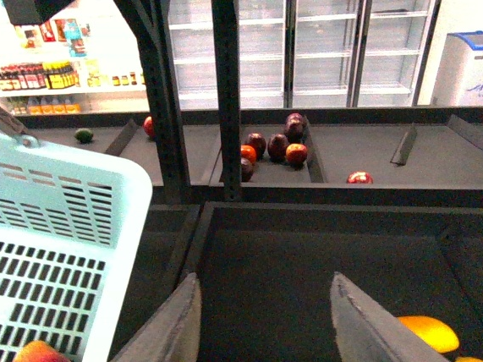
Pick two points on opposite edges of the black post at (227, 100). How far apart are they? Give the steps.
Actual size ~ 4.7 cm
Edge pixels: (218, 100), (239, 100)
Apparent size = 239 - 218 = 21 px
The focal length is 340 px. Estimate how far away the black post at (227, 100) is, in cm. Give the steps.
Distance from the camera = focal length * actual size / apparent size = 340 * 4.7 / 21 = 76.1 cm
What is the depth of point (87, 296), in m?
0.451
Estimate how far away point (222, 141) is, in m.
0.797
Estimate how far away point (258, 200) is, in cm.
88.6
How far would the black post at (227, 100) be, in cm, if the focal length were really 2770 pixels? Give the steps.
Distance from the camera = focal length * actual size / apparent size = 2770 * 4.7 / 21 = 620.0 cm
